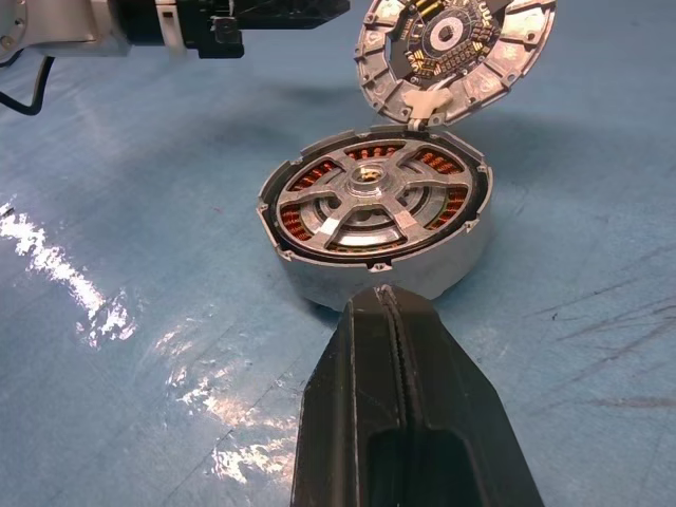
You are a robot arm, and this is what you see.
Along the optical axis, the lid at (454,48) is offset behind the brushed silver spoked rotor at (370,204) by 3cm.
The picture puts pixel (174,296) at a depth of 20cm.
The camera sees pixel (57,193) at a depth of 29cm.
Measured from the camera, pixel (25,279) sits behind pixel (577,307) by 8cm.
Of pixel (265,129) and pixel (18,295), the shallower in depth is pixel (18,295).
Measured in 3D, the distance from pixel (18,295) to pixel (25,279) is 1cm.
